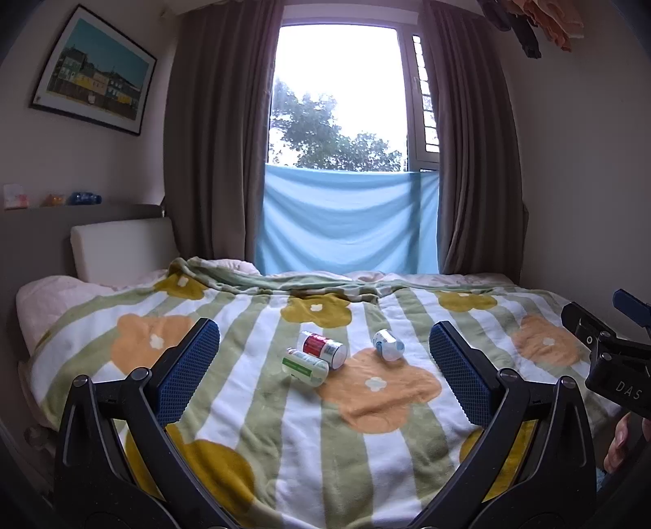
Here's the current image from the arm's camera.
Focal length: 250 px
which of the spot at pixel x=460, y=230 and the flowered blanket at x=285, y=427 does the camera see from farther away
The spot at pixel x=460, y=230

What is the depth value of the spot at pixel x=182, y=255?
121.7 centimeters

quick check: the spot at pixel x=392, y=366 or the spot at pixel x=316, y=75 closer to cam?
The spot at pixel x=392, y=366

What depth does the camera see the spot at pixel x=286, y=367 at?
49.0 centimeters

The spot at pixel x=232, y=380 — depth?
46.3 centimeters

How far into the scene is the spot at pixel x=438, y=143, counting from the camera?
122.7 centimeters

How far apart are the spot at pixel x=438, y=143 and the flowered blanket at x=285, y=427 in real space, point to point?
144.9 centimeters

